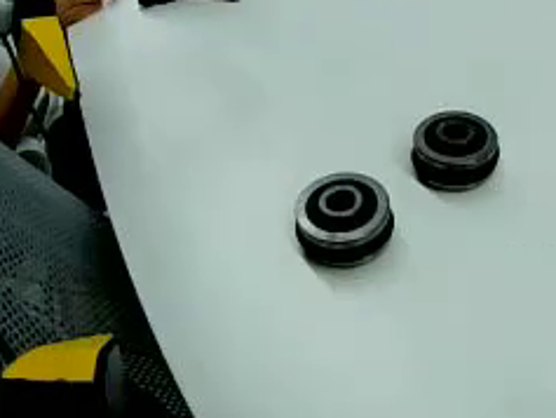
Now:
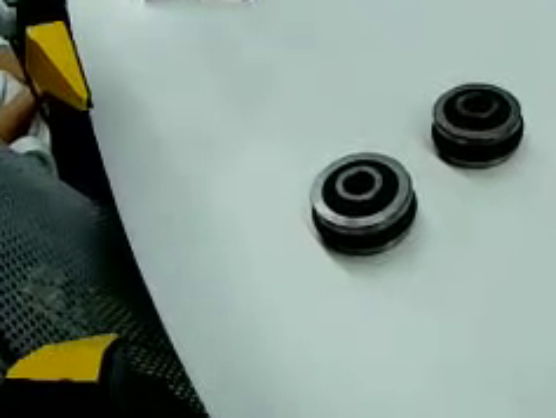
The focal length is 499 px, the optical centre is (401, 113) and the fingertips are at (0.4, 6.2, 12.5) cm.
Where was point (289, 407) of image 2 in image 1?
[271, 410]
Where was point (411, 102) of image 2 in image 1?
[392, 127]
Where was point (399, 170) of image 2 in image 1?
[379, 189]
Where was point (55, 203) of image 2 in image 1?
[49, 203]
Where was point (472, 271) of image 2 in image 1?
[447, 287]
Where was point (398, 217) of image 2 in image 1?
[377, 234]
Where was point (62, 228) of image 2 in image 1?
[56, 228]
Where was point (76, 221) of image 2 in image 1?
[69, 222]
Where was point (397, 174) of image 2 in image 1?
[376, 193]
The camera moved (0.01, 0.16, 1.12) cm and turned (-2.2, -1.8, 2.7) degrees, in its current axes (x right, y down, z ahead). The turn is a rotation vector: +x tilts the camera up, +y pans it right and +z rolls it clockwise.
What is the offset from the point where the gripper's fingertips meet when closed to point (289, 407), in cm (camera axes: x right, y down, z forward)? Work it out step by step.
Same point in image 1: (271, 410)
Lens distortion: too large to triangulate
Estimated depth ~ 14.6 cm
Right of the camera ~ -3.8 cm
Down from the camera ~ 10.0 cm
From the fingertips = (right, down, depth) - fingertips = (-3.8, 10.0, 14.6) - (0.4, 6.2, 12.5) = (-4.2, 3.8, 2.1) cm
Is that point where the fingertips would close? no
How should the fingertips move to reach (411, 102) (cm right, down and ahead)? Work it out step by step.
Same point in image 1: (392, 127)
Lens distortion: small
With the camera's turn undone = (392, 127) rotated by (2.2, 1.8, -2.7) degrees = (408, 108)
Parallax in y = 108 - 102 = 6 px, too small to triangulate
Estimated depth ~ 27.2 cm
Right of the camera = (x - centre x) * depth / focal length = (411 - 401) * 27.2 / 499 = 0.5 cm
Down from the camera = (y - centre y) * depth / focal length = (102 - 113) * 27.2 / 499 = -0.6 cm
From the fingertips = (right, down, depth) - fingertips = (0.5, -0.6, 27.2) - (0.4, 6.2, 12.5) = (0.1, -6.8, 14.7) cm
Is that point where the fingertips would close? no
